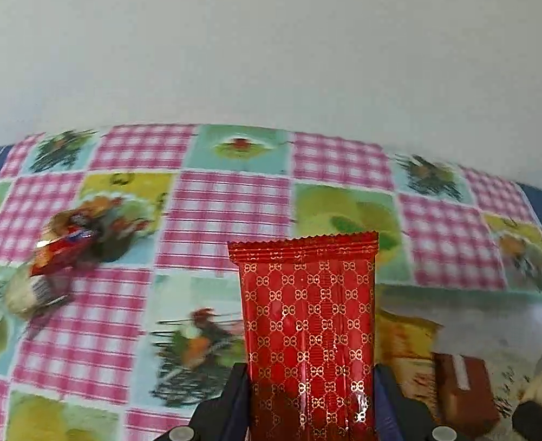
Query: Could you estimate how far the red foil snack packet near (310,376) is from the camera in cm?
Result: 10.4 centimetres
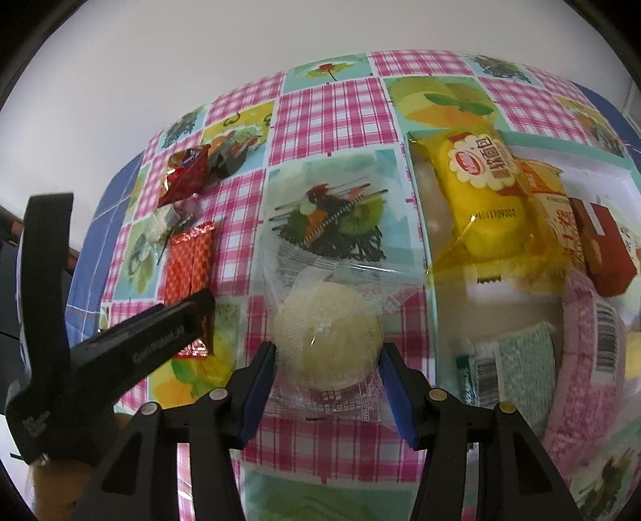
Query: Could you estimate how far the spot at (442,255) is from the camera in cm?
Result: 10.6 centimetres
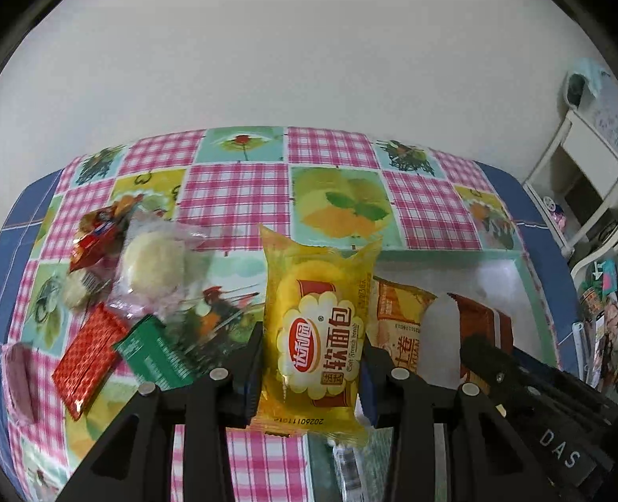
Query: Could you estimate how far the table near (236,192) is from the camera in cm?
Result: 25.6 centimetres
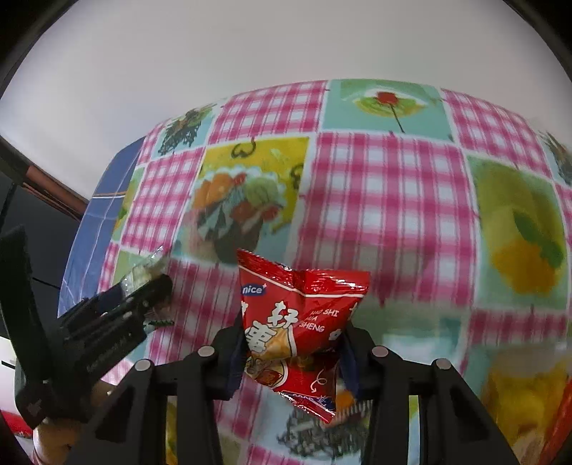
Query: Could you estimate how far the spot at (202,125) is from the camera in cm?
Result: 21.9 centimetres
